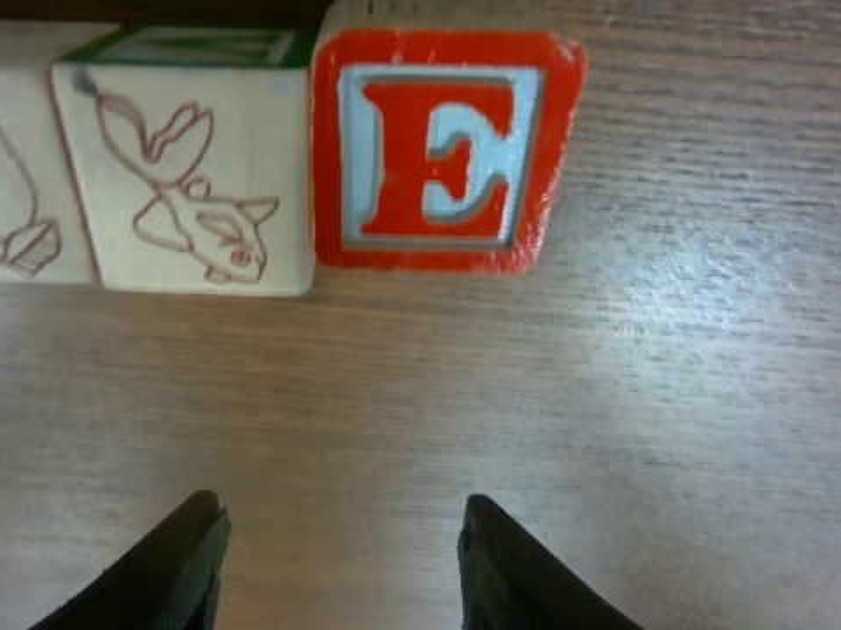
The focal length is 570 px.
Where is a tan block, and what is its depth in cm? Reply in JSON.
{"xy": [181, 98], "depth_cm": 6.5}
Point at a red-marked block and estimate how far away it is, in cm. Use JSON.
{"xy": [442, 104], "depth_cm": 6.4}
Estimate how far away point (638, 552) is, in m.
0.163
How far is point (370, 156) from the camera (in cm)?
6.8
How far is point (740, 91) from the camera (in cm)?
9.1
